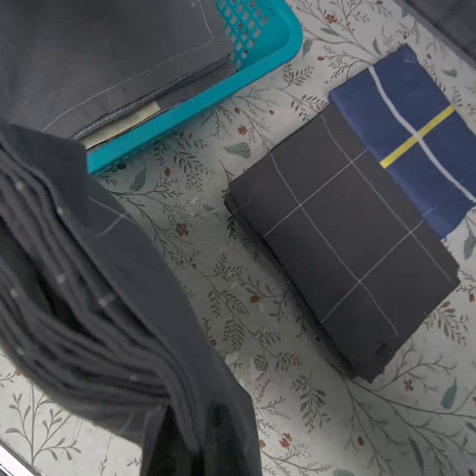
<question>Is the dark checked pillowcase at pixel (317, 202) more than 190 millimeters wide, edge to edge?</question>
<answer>yes</answer>
